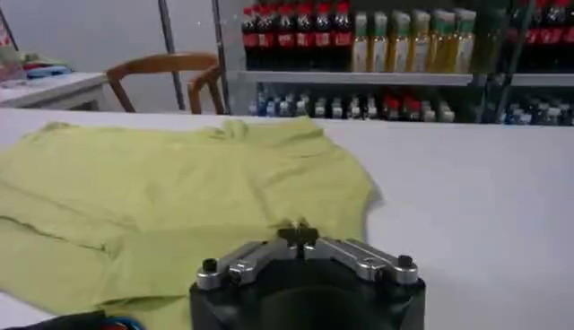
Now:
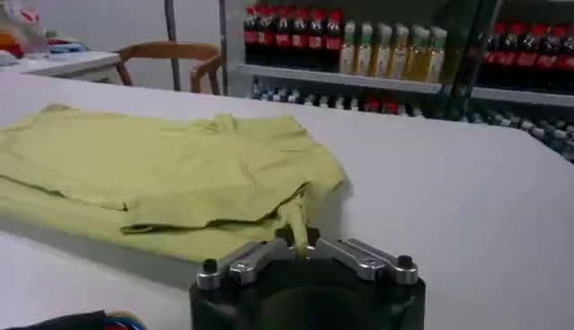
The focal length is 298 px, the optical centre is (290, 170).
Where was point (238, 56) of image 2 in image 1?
[238, 63]
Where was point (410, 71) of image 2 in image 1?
[434, 62]
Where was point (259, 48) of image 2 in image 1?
[261, 52]
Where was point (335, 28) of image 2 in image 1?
[345, 21]
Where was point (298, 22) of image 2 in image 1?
[301, 19]
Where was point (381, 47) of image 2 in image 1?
[399, 37]
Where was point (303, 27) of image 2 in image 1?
[308, 24]
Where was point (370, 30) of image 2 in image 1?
[385, 19]
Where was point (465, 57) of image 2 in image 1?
[502, 40]
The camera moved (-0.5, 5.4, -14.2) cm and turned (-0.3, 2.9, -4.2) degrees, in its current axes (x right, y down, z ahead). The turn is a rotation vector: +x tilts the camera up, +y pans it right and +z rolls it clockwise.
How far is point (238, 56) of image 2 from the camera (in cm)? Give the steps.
In image 1: (238, 63)
Lens distortion: small
With the camera's turn undone = (238, 63) rotated by (0.3, -2.9, 4.2) degrees = (230, 56)
Shift in x = 230 − 238 = -8 px, too small to triangulate
Estimated depth ≈ 134.5 cm
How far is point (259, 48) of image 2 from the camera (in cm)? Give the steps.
In image 1: (261, 52)
Lens distortion: small
With the camera's turn undone = (261, 52) rotated by (0.3, -2.9, 4.2) degrees = (254, 47)
Shift in x = 254 − 259 = -5 px, too small to triangulate
Estimated depth ≈ 133.4 cm
